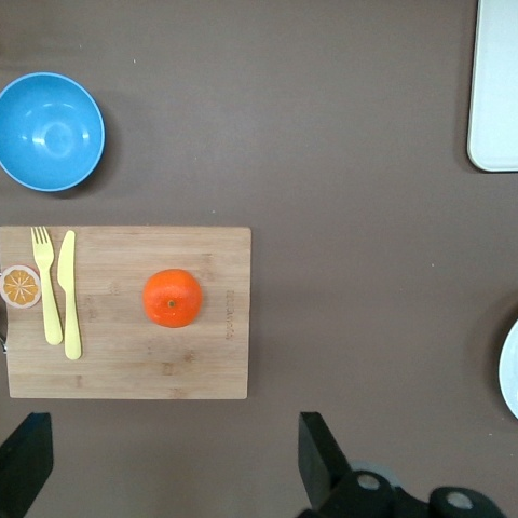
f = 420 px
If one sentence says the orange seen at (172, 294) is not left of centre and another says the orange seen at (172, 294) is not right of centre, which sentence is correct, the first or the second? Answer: The second.
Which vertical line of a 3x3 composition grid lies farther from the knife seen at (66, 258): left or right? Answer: Right.
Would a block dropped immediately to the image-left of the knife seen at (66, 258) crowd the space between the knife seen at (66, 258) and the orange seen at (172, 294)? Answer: No.
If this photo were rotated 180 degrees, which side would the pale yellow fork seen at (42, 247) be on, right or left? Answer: Right.
